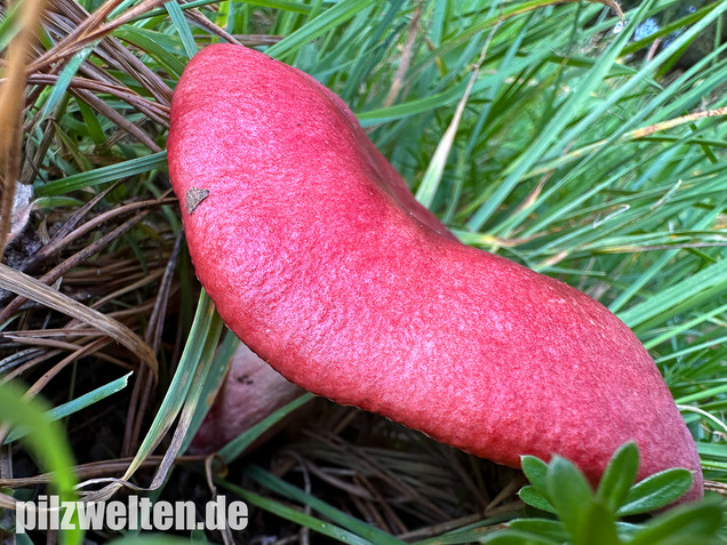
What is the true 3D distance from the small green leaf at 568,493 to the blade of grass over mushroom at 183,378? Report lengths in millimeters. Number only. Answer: 72
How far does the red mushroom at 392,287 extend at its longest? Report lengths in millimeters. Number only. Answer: 99
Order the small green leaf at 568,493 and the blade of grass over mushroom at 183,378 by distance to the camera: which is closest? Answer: small green leaf
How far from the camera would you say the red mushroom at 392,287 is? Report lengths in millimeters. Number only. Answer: 112
